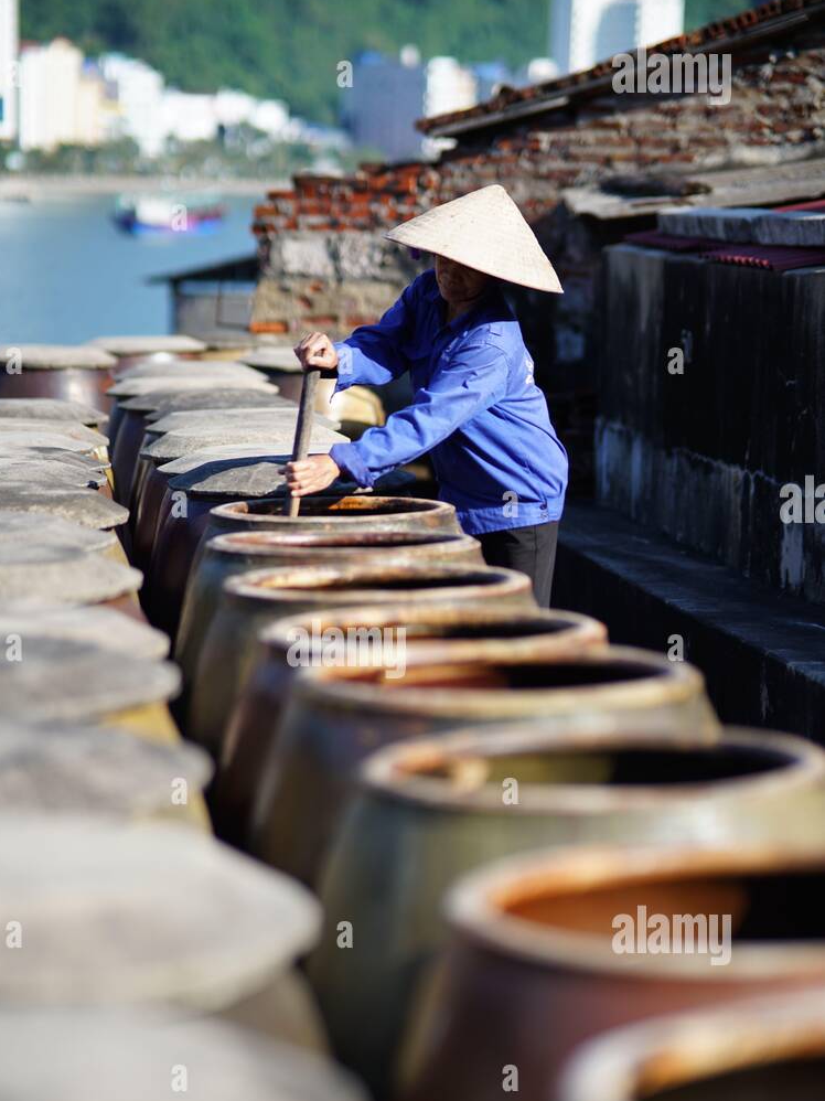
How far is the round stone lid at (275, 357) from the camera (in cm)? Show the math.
Opposite edges: (240, 361), (297, 359)
Physical size ~ 30.0 cm
Apparent size = sqrt((297 - 240)**2 + (361 - 359)**2) = 57 px
Focal length ~ 1980 px
Depth = focal length * physical size / apparent size = 1980 * 30.0 / 57 = 1042.1 cm
